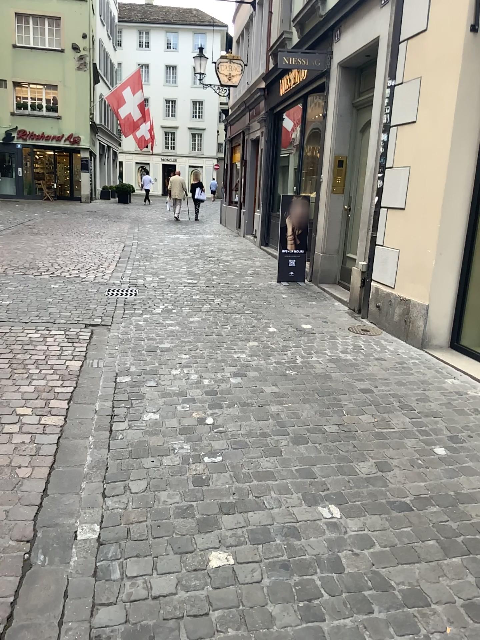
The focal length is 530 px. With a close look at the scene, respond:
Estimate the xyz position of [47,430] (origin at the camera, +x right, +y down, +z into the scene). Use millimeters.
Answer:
(-1049, 641, 2916)

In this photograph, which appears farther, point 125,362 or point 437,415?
point 125,362

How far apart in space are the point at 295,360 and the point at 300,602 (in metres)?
2.51

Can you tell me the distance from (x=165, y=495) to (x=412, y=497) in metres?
1.12

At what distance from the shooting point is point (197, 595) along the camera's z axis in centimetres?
181

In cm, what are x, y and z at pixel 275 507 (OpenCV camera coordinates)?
(16, 85, 232)

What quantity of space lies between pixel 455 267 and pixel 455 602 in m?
3.17

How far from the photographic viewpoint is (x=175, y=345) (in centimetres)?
443

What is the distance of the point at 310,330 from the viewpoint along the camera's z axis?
4.97 m

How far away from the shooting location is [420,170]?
463 centimetres

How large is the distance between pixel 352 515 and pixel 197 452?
872mm

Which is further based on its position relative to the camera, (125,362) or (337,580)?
(125,362)

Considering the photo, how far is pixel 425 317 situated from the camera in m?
4.59

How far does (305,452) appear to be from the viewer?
9.25ft

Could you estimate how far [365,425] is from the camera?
3166mm

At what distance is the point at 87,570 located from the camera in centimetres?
191

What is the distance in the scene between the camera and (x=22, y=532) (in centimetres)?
207

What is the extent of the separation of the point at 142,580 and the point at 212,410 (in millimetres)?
1481

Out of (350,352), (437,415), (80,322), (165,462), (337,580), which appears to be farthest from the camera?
(80,322)

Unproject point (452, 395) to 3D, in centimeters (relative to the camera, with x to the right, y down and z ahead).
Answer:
(146, 56, 364)

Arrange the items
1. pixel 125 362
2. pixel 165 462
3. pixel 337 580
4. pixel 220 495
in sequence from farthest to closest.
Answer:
pixel 125 362 → pixel 165 462 → pixel 220 495 → pixel 337 580

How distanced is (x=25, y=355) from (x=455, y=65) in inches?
157
